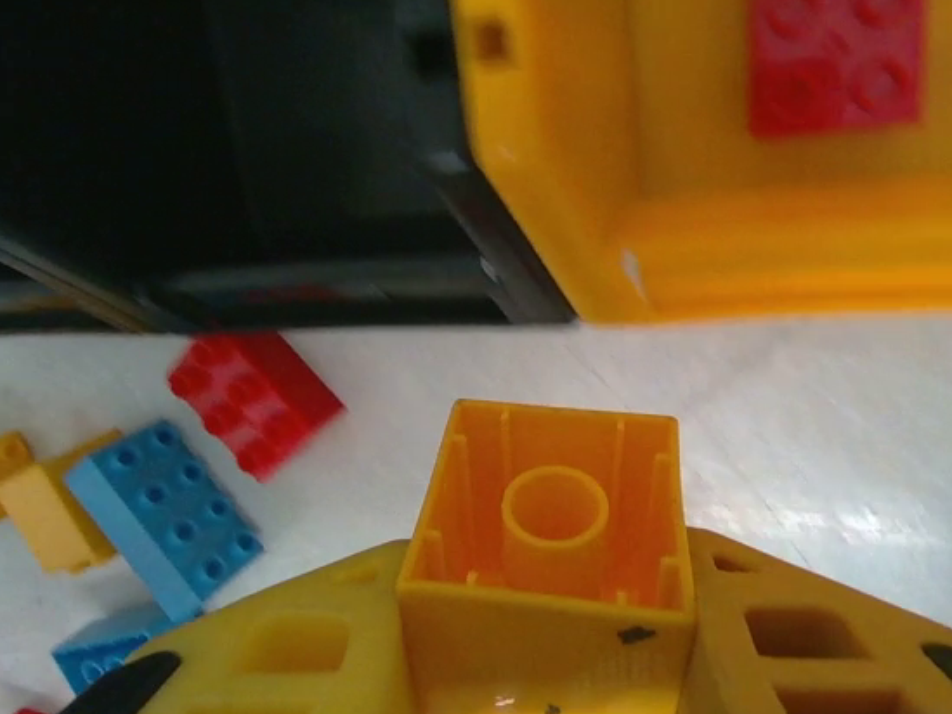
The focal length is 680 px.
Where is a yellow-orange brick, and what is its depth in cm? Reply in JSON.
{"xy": [550, 525], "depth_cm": 8.9}
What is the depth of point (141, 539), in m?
0.227
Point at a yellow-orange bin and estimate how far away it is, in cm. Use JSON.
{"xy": [541, 127], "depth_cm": 9.9}
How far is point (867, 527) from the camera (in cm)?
17.8
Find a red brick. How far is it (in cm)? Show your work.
Position in the image: (838, 12)
Edges: (751, 17), (925, 21)
Apparent span = sqrt((925 - 751)**2 + (21 - 17)**2) = 174 px
Physical span ~ 3.2 cm
Depth = focal length * physical span / apparent span = 680 * 3.2 / 174 = 12.5 cm
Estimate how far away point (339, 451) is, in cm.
22.9
